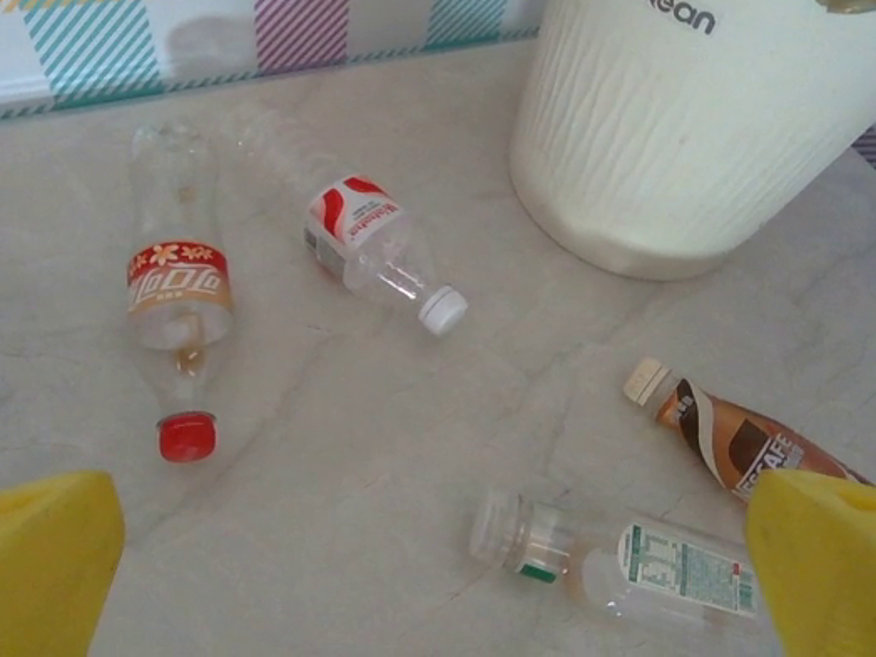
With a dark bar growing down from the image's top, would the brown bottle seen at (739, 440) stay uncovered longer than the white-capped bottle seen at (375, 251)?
yes
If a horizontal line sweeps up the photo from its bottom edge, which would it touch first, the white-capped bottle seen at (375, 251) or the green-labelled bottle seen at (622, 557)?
the green-labelled bottle
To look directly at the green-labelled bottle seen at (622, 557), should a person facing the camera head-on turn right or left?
left
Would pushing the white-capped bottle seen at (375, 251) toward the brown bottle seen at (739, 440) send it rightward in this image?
yes
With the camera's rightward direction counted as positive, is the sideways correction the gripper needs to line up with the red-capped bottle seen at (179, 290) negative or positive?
negative
